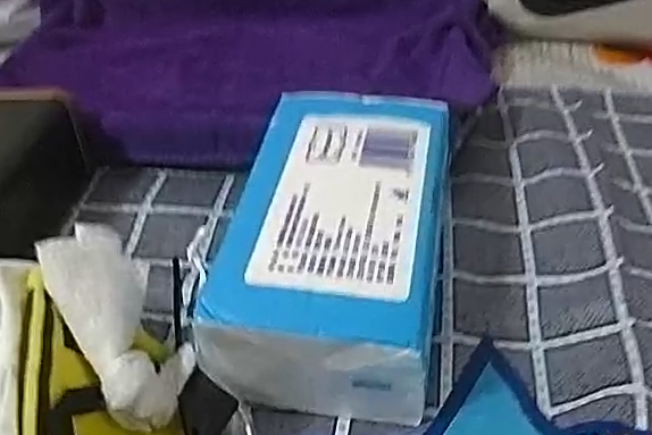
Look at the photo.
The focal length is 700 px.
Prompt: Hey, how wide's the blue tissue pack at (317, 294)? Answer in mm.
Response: It's about 90 millimeters across.

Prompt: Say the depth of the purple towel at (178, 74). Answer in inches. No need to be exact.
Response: It's about 20 inches away.

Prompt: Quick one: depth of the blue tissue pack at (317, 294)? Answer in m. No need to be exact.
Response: 0.26 meters.

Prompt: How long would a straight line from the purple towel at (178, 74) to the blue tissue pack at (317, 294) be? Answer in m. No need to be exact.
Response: I get 0.30 meters.

